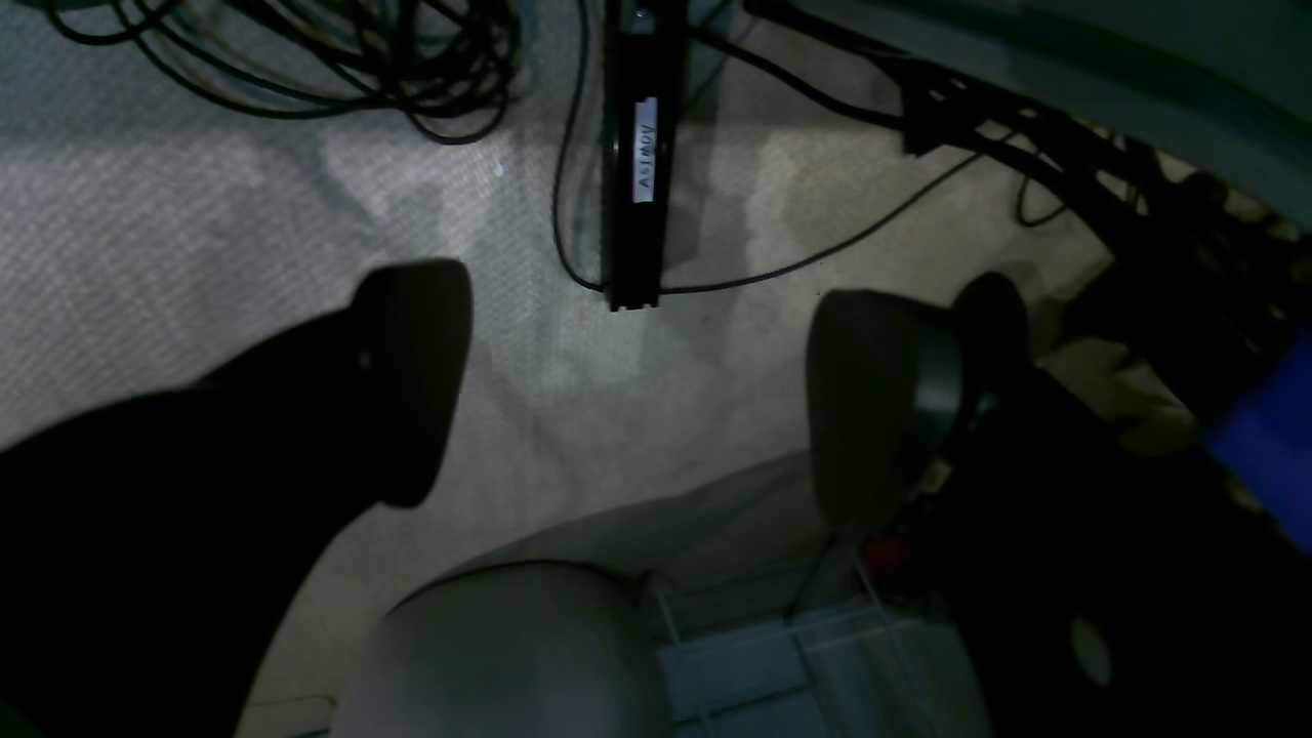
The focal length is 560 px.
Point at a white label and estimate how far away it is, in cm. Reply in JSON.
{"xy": [644, 155], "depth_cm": 59.8}
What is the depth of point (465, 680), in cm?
98.0
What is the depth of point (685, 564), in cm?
139.2
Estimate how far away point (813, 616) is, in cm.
200.2
